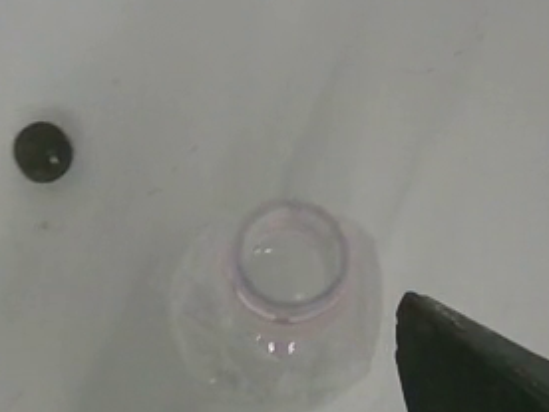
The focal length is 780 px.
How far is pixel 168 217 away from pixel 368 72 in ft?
0.42

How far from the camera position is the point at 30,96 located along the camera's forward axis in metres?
0.40

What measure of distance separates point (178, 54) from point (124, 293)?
5.19 inches

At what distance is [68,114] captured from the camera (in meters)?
0.40

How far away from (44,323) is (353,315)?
14.9 cm

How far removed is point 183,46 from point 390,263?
0.16 m

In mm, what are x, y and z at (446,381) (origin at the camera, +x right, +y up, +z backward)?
(27, -28, -125)

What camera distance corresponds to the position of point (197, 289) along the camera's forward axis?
1.234ft

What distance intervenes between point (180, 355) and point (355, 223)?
107mm

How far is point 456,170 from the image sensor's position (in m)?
0.40

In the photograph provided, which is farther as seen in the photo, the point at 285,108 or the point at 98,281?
the point at 285,108

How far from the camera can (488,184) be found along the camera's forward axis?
15.70 inches

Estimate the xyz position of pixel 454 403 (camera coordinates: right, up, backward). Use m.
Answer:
(0.027, -0.030, -0.123)

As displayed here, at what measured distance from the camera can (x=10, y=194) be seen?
0.39m

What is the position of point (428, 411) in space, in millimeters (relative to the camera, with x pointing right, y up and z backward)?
(26, -35, -135)

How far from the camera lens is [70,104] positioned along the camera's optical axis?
40.4 cm

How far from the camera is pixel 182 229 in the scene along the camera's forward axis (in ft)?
1.26

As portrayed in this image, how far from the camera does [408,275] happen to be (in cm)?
38.3

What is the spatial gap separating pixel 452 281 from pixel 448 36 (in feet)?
0.43
